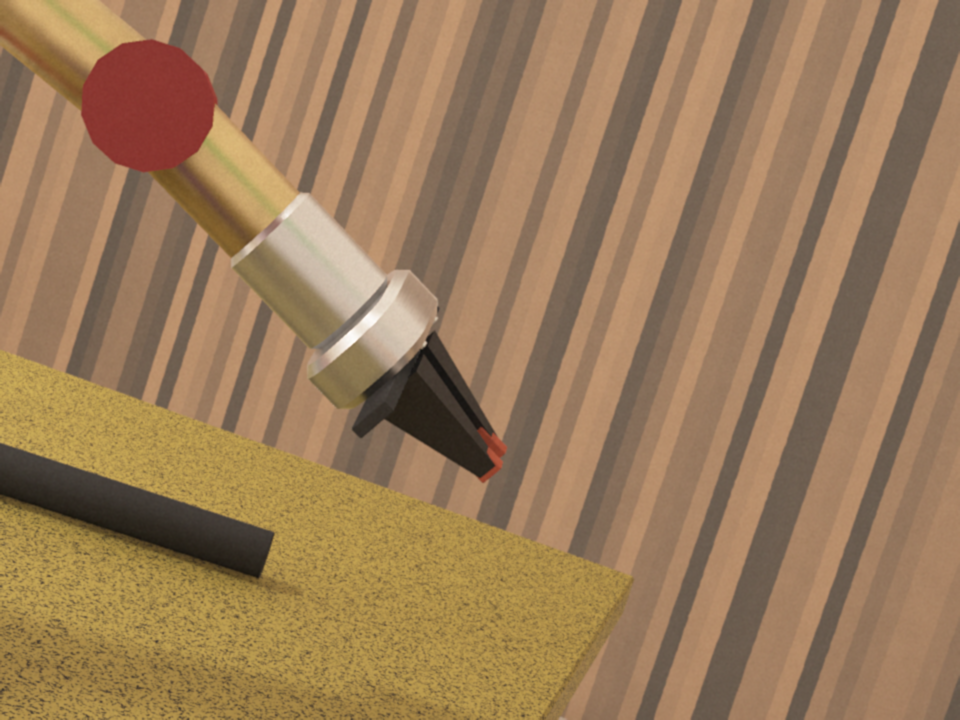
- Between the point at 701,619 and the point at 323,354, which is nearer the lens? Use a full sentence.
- When the point at 323,354 and the point at 701,619 are compared by distance to the camera, the closer is the point at 323,354.
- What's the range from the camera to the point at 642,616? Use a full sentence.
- The depth of the point at 642,616 is 11.0 feet.
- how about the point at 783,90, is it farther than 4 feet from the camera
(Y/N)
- Y
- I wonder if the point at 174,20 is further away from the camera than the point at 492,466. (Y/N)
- Y
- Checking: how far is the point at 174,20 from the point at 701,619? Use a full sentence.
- The segment joining the point at 174,20 and the point at 701,619 has a length of 5.2 feet.
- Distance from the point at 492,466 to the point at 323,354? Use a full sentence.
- The straight-line distance between the point at 323,354 and the point at 492,466 is 0.3 feet.
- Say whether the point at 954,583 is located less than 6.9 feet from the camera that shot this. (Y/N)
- N
